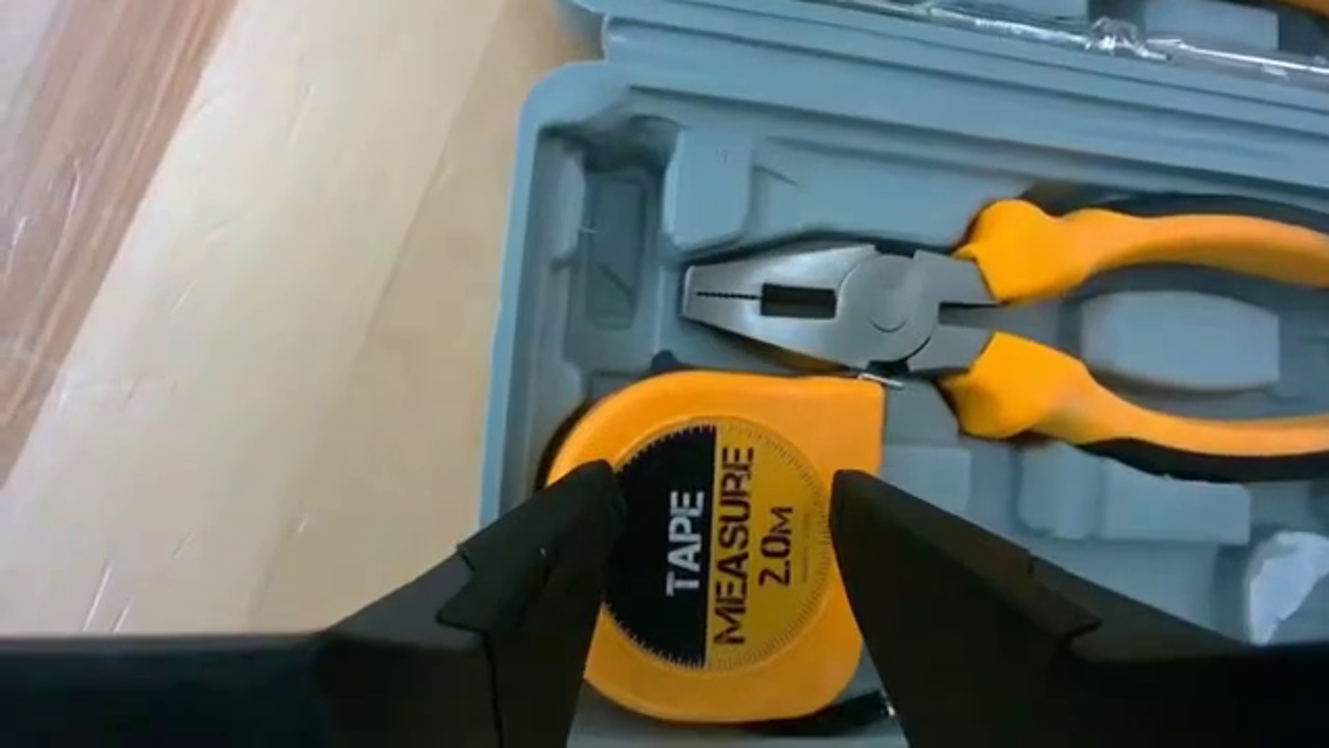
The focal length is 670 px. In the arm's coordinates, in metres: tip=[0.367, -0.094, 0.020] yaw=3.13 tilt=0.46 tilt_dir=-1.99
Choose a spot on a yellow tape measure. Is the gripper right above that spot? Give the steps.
Yellow tape measure: pixel (715, 622)
Where the gripper would land: (732, 497)
Gap right in the picture: about -0.005 m
Gap up in the picture: about -0.018 m
Picture right, in the arm's axes = (cos(yaw), sin(yaw)) = (cos(3.13), sin(3.13)) = (-1.000, 0.012)
Picture up, in the arm's axes = (-sin(yaw), cos(yaw)) = (-0.012, -1.000)
Move = gap right * picture right + gap up * picture up = -0.005 * (-1.000, 0.012) + (-0.018) * (-0.012, -1.000) = (0.005, 0.018) m
New position = tip + move = (0.367, -0.094) + (0.005, 0.018) = (0.372, -0.076) m
Length of the move = sqrt(0.005^2 + 0.018^2) = 0.019 m
Lined up (within 0.02 m)? 0.019 < 0.02, so yes
